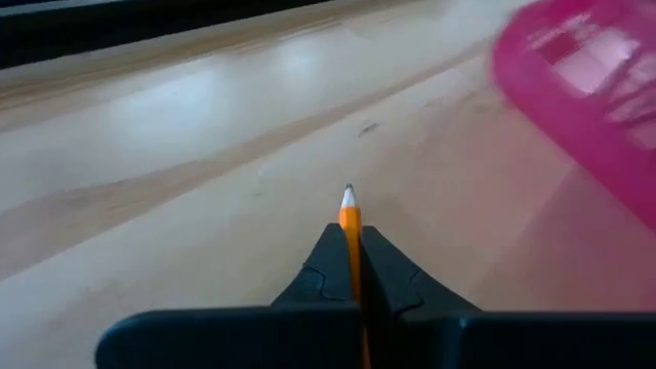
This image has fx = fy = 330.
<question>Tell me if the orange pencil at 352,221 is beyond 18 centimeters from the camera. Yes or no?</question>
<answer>no</answer>
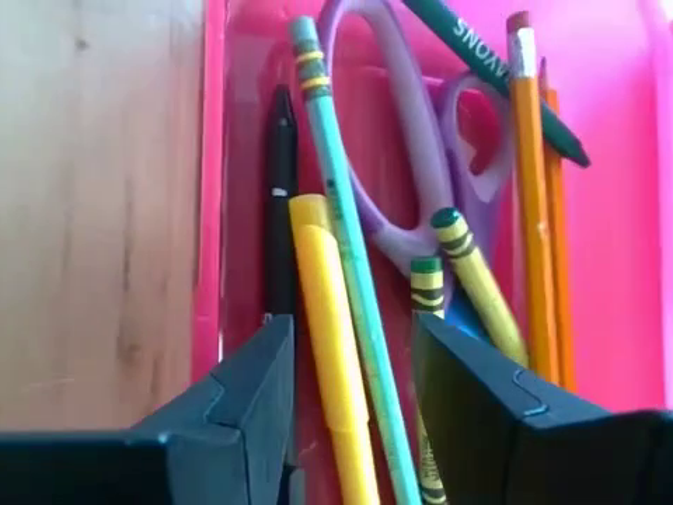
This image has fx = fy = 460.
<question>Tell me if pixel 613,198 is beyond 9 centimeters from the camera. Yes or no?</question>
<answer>yes</answer>
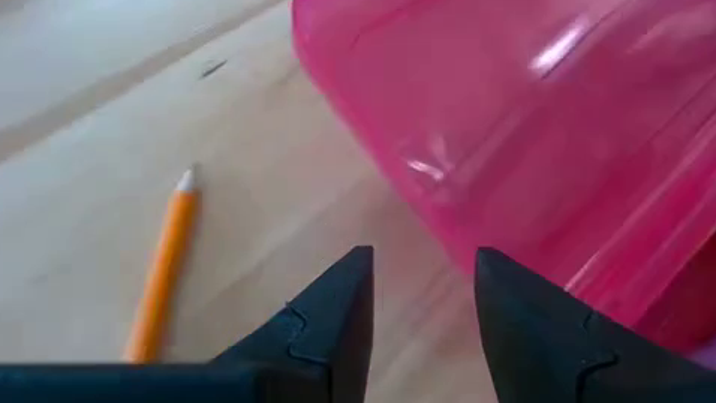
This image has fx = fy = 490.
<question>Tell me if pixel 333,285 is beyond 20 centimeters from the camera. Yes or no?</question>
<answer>no</answer>
